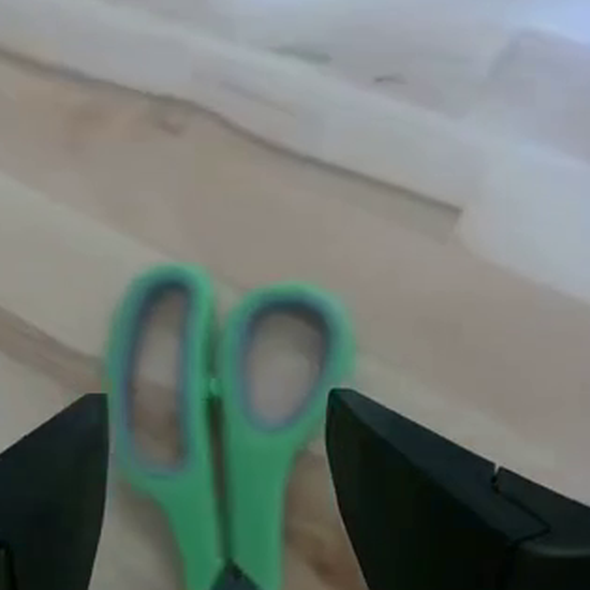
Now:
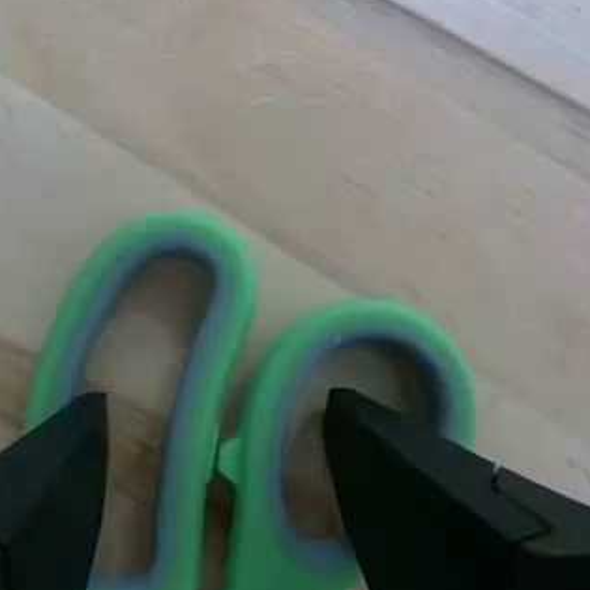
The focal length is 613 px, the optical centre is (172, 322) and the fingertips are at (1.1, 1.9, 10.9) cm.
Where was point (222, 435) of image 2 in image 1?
[208, 376]
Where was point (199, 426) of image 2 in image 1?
[195, 378]
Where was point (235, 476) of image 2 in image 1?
[218, 394]
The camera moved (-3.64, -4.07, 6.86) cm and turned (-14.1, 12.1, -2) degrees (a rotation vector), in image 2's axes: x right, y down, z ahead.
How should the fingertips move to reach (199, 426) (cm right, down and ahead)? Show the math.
In image 1: (195, 378)
Lens distortion: small
Without the rotation = (195, 378) rotated by (14.1, -12.1, 2) degrees = (64, 224)
Disparity in y = 224 - 426 = -202 px
Pixels from centre = 224 - 322 = -98 px
Depth = (focal length * move down - pixels from centre * move ahead) / disparity = (613 * (-4.07) - (-98) * 6.86) / (-202) = (-2494.91 - (-672.28)) / (-202) = -1822.63 / (-202) = 9.0 cm
Right of the camera = (x - centre x) * depth / focal length = (199 - 172) * 9.0 / 613 = 0.4 cm
Down from the camera = (y - centre y) * depth / focal length = (426 - 322) * 9.0 / 613 = 1.5 cm
Offset = (right, down, depth) - fingertips = (0.4, 1.5, 9.0) - (1.1, 1.9, 10.9) = (-0.7, -0.4, -1.9) cm
Would the fingertips close on that exact spot? yes
